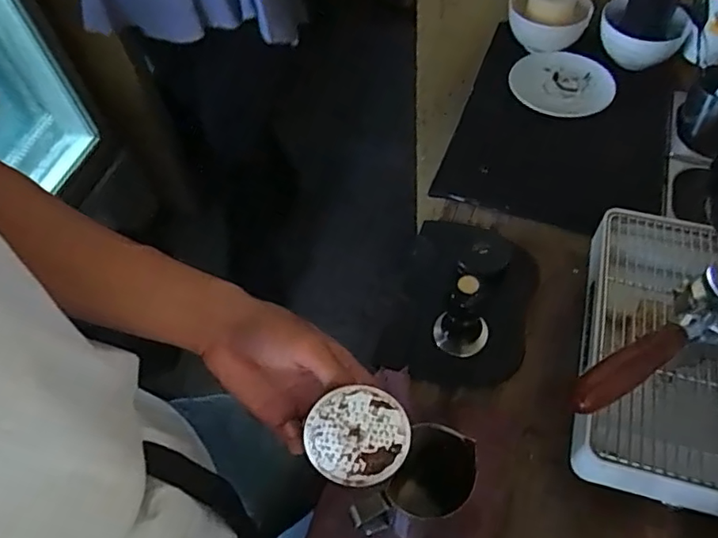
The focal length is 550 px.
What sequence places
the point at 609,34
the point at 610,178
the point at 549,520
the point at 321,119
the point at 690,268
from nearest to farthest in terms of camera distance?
the point at 549,520
the point at 690,268
the point at 609,34
the point at 610,178
the point at 321,119

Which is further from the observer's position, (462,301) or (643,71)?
(643,71)

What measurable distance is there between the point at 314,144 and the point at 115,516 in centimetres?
137.7

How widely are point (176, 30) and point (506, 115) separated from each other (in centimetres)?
60.3

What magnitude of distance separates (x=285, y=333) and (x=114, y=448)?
119mm

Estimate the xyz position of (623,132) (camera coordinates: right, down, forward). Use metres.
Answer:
(0.468, -0.242, 0.944)

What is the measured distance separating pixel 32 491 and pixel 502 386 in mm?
407

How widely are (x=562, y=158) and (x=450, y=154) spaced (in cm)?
21.7

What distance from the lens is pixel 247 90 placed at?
151.5 cm

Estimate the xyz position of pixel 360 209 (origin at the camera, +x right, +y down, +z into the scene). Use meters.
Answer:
(0.007, -0.171, 1.591)

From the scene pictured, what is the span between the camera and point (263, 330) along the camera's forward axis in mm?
374

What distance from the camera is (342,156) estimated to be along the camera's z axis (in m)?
1.59

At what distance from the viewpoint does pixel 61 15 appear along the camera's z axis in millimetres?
1254

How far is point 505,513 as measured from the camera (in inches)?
18.70

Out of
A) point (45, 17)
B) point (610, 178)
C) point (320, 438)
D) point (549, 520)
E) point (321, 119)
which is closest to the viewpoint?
point (320, 438)

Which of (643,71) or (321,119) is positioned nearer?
(643,71)

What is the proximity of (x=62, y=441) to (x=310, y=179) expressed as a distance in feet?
4.56

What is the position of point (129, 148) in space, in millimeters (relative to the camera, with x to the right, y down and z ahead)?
(-597, -316, 1501)

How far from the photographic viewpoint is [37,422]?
25.3 cm

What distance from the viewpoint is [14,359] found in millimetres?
243

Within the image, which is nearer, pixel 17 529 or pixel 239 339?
pixel 17 529

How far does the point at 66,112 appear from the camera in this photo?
1402 mm

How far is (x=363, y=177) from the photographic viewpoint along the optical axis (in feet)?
5.20
